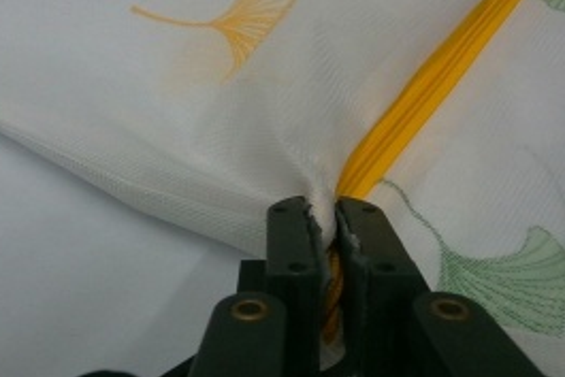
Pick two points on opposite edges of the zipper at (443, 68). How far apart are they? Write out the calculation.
Physical size ≈ 1.2 cm
Edges: (429, 57), (457, 80)
Size in pixels = √((457 - 429)² + (80 - 57)²) = 36 px
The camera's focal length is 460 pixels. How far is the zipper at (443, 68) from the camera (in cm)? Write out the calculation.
Depth = focal length × physical size / size in pixels = 460 × 1.2 / 36 = 15.3 cm
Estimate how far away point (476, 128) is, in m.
0.136
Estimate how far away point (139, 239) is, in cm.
12.0
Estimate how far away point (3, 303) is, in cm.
11.5
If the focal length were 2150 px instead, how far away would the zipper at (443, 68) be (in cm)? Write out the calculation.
Depth = focal length × physical size / size in pixels = 2150 × 1.2 / 36 = 71.7 cm
